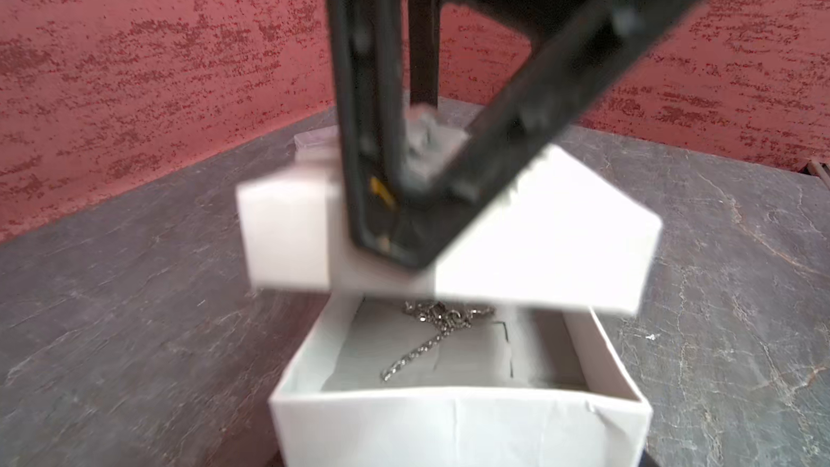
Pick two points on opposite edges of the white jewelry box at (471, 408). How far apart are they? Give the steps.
Physical span ≈ 7.0 cm
Edges: (269, 402), (651, 415)
Span in pixels = √((651 - 269)² + (415 - 402)²) = 382 px
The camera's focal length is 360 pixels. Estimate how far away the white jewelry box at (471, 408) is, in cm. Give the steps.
Distance from the camera = focal length × physical span / span in pixels = 360 × 7.0 / 382 = 6.6 cm
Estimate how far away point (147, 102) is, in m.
0.404
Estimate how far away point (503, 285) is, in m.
0.067
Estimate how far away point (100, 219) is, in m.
0.343
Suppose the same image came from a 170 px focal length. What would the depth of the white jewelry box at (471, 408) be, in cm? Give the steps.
Distance from the camera = focal length × physical span / span in pixels = 170 × 7.0 / 382 = 3.1 cm
